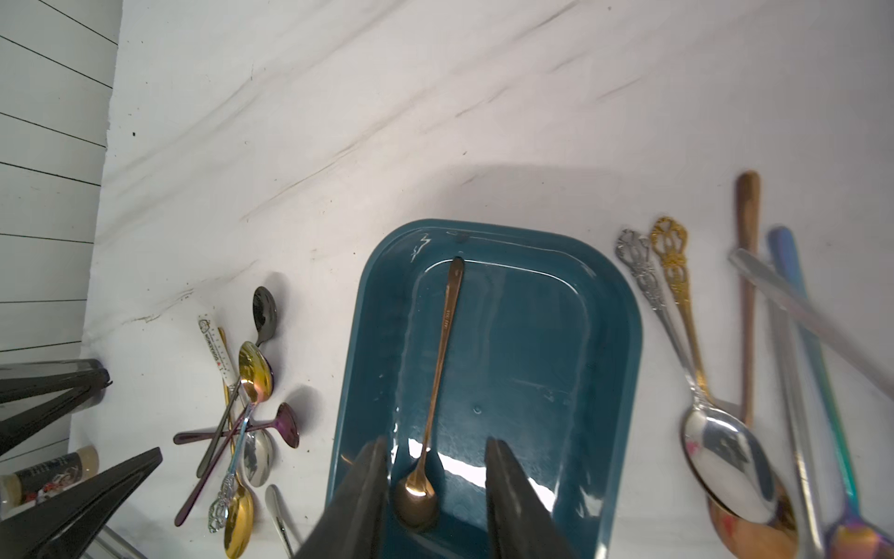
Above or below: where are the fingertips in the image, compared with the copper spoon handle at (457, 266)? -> below
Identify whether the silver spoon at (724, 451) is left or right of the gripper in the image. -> right
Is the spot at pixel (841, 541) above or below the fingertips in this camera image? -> below
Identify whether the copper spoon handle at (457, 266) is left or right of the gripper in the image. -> right
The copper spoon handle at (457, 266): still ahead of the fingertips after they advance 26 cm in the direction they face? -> no
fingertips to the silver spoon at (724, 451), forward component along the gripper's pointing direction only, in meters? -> about 0.059 m
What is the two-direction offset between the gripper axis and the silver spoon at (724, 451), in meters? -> right by 0.166 m, down by 0.075 m
